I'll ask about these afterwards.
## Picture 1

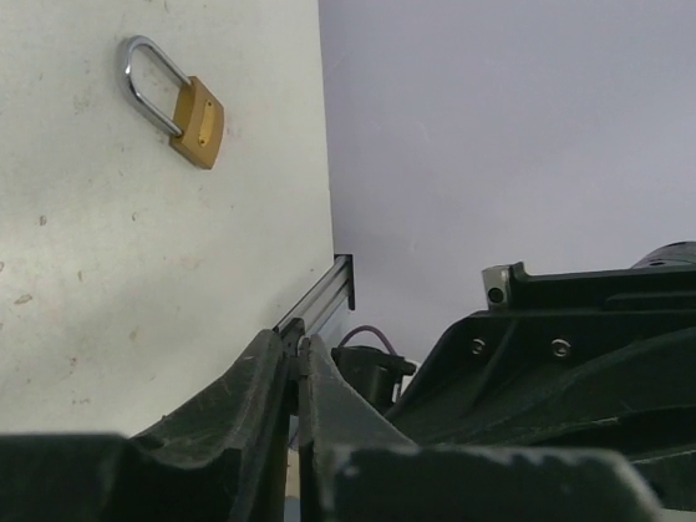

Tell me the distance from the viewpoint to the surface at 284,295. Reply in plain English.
Somewhere near 24.4in.
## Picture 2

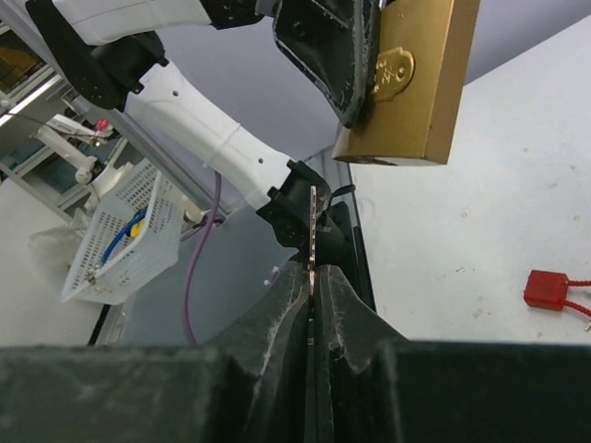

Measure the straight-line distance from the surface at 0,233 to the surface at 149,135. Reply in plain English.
About 84.1in.
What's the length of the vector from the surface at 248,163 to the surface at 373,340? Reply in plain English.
They're about 17.5in apart.
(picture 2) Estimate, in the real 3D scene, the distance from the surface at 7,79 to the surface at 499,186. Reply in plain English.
approx 109.0in
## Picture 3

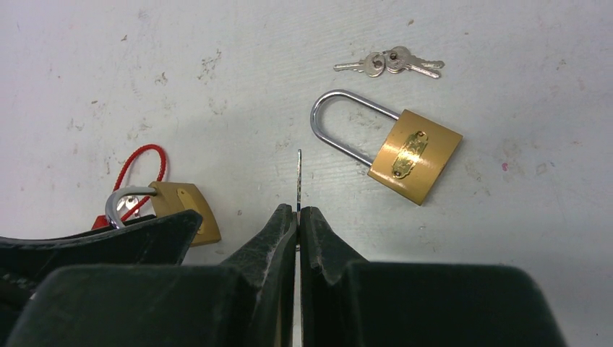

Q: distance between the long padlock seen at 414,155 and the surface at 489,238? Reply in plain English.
Estimated: 3.0in.
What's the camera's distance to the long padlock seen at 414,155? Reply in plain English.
Roughly 8.8in.
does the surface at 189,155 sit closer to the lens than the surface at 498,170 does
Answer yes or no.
No
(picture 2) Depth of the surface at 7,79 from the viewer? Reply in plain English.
It's about 96.6in away.
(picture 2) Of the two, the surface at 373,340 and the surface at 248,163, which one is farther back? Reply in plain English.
The surface at 248,163 is further away.
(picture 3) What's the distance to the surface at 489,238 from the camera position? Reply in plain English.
Close to 8.4in.
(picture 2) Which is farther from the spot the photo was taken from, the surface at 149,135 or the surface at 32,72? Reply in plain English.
That's the surface at 32,72.
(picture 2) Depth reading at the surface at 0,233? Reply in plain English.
The depth is 96.2in.
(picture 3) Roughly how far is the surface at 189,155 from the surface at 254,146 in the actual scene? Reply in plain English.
My estimate is 3.2in.
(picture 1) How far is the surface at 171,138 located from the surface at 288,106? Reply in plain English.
Roughly 9.1in.
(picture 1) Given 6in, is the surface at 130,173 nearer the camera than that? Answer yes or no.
No
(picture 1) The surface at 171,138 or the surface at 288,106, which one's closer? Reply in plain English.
The surface at 171,138 sits closer.
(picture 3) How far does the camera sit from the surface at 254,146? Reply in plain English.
Close to 11.8in.
